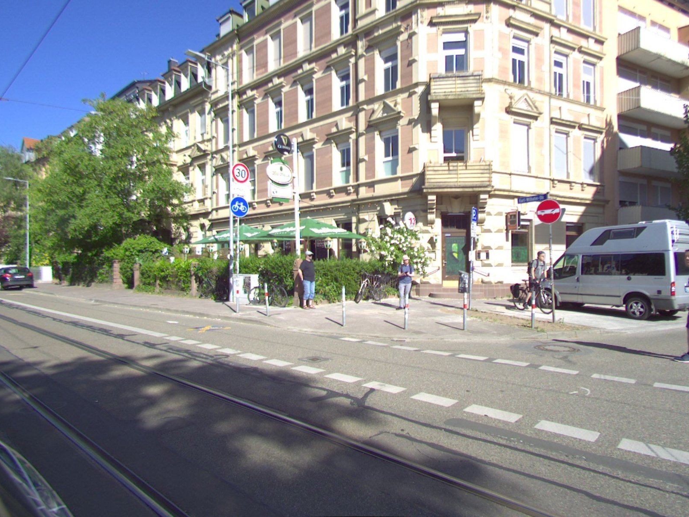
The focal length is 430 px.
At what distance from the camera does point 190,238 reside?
3138cm

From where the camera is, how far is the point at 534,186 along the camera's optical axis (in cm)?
1813

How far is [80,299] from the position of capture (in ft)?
74.0

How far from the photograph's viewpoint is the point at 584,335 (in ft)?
30.7

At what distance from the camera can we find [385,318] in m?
11.9

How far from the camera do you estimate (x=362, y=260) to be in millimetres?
16623

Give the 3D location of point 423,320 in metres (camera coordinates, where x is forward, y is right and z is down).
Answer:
(11.51, 2.13, 1.62)

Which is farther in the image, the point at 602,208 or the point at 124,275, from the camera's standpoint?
the point at 124,275

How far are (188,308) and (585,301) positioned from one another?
13217 mm

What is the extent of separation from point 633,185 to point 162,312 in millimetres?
22784

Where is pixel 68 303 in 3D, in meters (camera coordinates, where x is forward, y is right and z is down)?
(20.19, -12.56, 2.01)

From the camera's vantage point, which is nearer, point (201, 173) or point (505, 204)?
point (505, 204)

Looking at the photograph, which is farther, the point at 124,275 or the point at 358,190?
the point at 124,275

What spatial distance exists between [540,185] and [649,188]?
8303 mm

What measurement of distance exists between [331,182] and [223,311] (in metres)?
9.88

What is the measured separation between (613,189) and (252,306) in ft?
59.6

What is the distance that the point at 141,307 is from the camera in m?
16.2

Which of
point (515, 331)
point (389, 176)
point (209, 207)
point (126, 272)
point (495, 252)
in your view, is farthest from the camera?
point (209, 207)

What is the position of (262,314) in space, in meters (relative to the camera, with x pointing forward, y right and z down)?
(12.88, -2.41, 1.61)

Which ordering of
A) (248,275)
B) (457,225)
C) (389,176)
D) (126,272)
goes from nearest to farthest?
1. (248,275)
2. (389,176)
3. (457,225)
4. (126,272)

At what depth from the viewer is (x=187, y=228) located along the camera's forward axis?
30.0 m

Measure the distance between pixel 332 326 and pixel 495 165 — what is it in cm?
1065

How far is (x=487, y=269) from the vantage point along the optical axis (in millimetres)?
17269
